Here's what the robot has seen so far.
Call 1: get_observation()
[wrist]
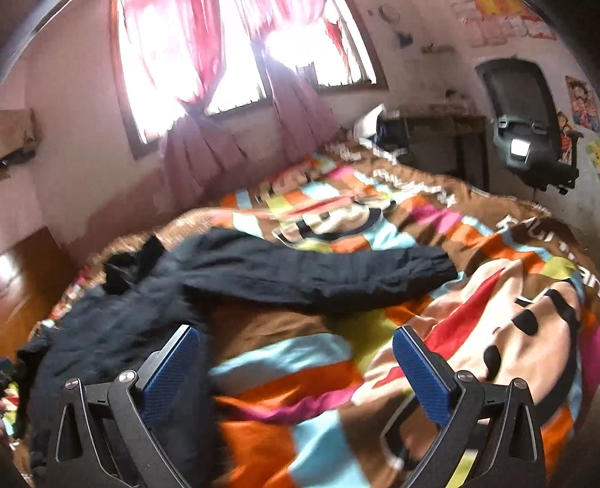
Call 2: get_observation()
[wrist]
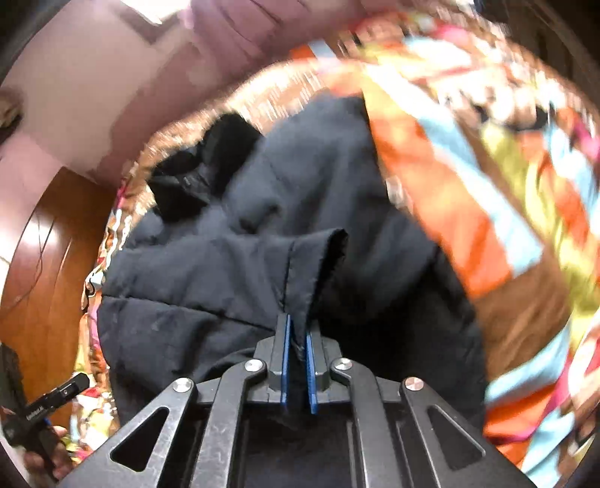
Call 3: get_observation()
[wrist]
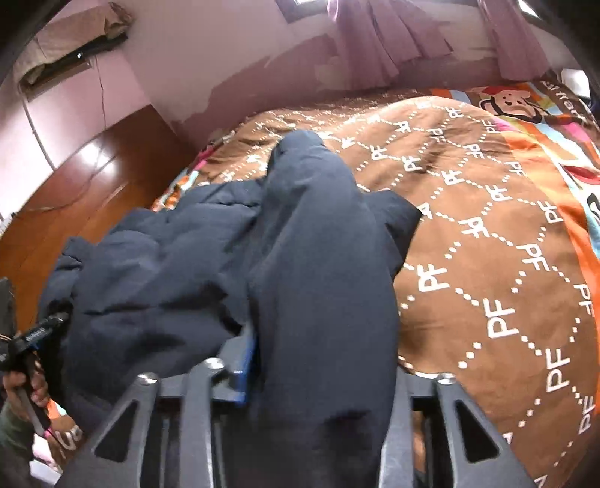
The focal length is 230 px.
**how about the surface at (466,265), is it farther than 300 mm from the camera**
no

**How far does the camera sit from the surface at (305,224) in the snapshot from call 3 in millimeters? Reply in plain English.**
It's about 100 mm away.

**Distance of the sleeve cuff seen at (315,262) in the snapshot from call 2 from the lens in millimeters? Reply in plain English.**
That's 111 mm.

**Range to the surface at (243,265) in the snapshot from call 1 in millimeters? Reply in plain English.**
About 366 mm from the camera.

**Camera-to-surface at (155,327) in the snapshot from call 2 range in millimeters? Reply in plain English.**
About 189 mm.

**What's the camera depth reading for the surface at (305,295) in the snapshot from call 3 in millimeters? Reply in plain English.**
Depth: 84 mm.

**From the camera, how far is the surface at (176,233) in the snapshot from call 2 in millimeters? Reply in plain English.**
Approximately 346 mm.

